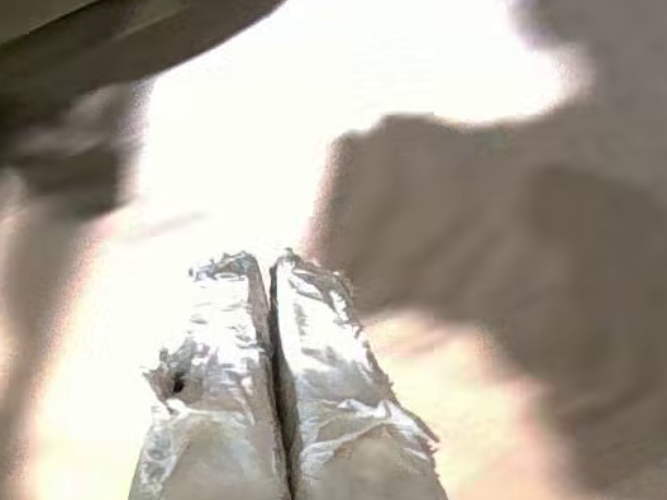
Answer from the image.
What depth would a depth sensor at the camera report for the surface at x=112, y=284? Reply in plain English.
It's roughly 10.5 inches from the lens.
What depth would a depth sensor at the camera report for the surface at x=403, y=20? Reply in plain English.
It's roughly 9.2 inches from the lens.
What depth would a depth sensor at the camera report for the surface at x=601, y=295? Reply in plain English.
It's roughly 10.1 inches from the lens.
What depth would a depth sensor at the camera report for the surface at x=586, y=318? Reply in plain English.
It's roughly 10.2 inches from the lens.
What depth would a depth sensor at the camera report for the surface at x=438, y=420? Reply in plain English.
It's roughly 10.9 inches from the lens.
What depth would a depth sensor at the camera report for the surface at x=433, y=51? Reply in plain English.
It's roughly 9.3 inches from the lens.
What's the range from the camera to the surface at x=528, y=406? Reply in plain English.
That's 10.7 inches.
